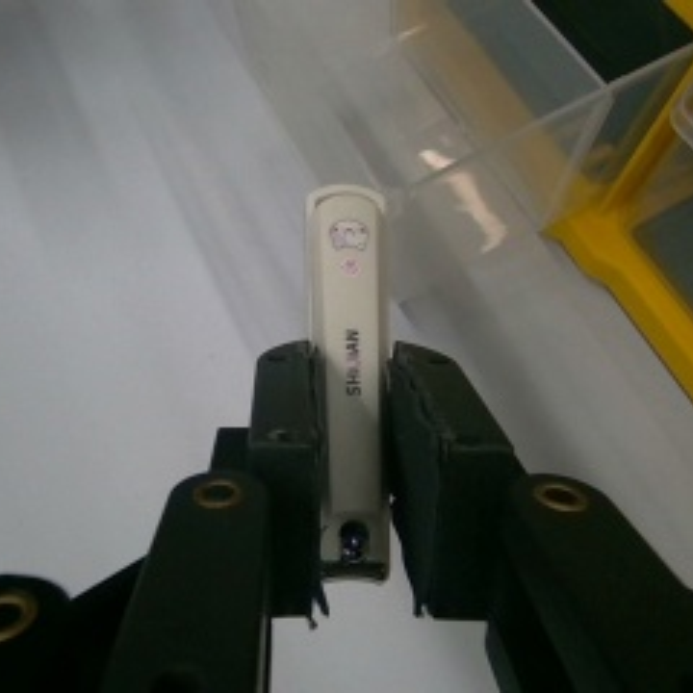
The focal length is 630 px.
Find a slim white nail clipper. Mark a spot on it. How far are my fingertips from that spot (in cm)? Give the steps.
Where the fingertips would meet: at (337, 383), depth ≈ 11.2 cm
Slim white nail clipper: at (345, 209), depth ≈ 9.4 cm
Forward = object depth - fingertip depth = 9.4 - 11.2 = -1.8 cm
Right of the fingertips ≈ 0.0 cm
Down from the fingertips ≈ -2.7 cm
Straight-line distance = √(forward² + right² + down²) = √((-1.8)² + 0.0² + (-2.7)²) = 3.2 cm
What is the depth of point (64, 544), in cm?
24.3
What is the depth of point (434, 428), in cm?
7.5
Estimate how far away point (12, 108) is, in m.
0.318
